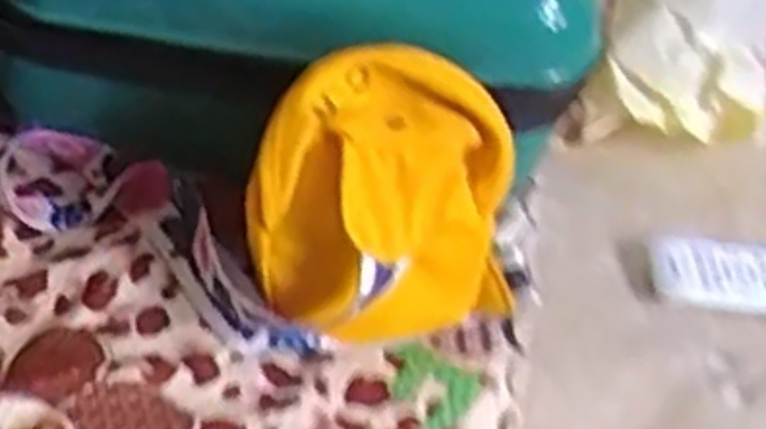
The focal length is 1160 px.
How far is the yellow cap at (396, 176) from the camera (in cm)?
67.6
